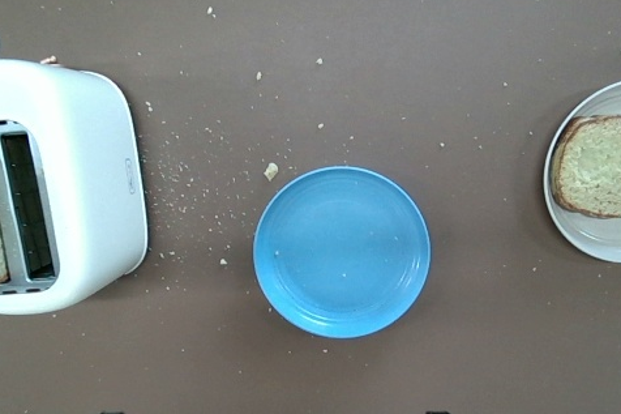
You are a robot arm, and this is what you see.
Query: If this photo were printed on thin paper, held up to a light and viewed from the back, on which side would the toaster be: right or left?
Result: right
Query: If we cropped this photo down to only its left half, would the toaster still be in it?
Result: yes
